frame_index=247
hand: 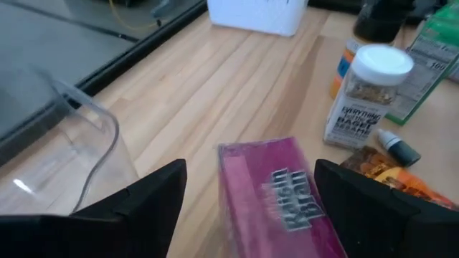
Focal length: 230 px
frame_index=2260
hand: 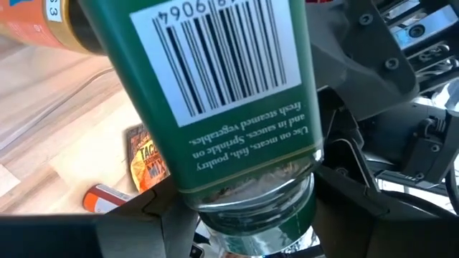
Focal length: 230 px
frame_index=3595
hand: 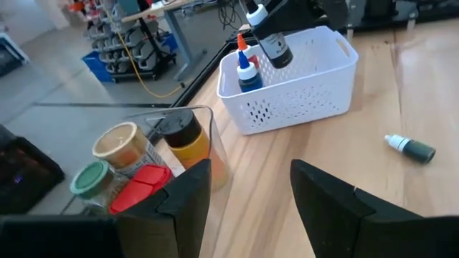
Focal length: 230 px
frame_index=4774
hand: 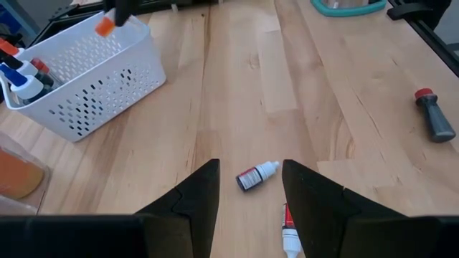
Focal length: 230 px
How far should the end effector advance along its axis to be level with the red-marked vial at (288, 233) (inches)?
2.5 inches.
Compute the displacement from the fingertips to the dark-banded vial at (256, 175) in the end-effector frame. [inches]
0.6 inches right, then 2.8 inches down, then 4.5 inches forward.
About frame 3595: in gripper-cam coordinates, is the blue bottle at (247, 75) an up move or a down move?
Up.
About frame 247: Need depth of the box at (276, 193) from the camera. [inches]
4.3 inches.
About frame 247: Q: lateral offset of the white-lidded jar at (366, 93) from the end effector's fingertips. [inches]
4.3 inches right.
